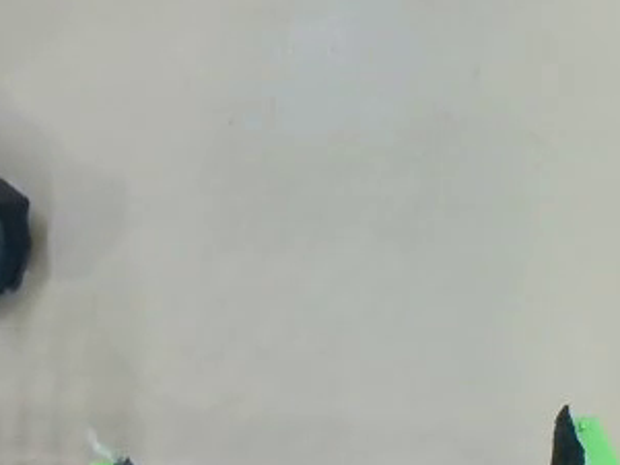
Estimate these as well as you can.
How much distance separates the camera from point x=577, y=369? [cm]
27.4 centimetres.
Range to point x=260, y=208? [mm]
289 millimetres.
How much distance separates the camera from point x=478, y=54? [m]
0.288 metres.
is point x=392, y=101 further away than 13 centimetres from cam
Yes.
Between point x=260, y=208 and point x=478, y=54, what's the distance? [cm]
10.6 centimetres.
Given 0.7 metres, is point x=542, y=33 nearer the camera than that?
Yes.
